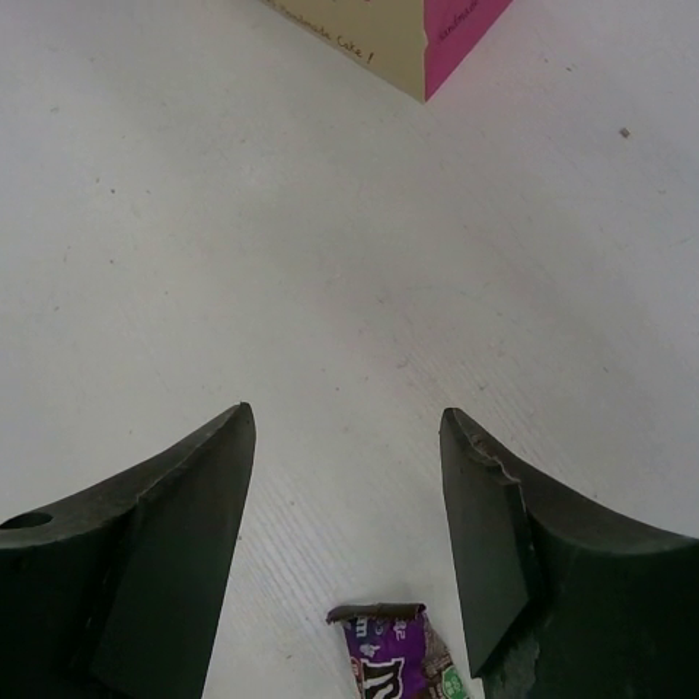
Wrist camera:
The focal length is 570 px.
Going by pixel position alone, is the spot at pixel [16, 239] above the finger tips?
yes
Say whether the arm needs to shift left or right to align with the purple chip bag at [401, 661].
right
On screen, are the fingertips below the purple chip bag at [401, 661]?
no
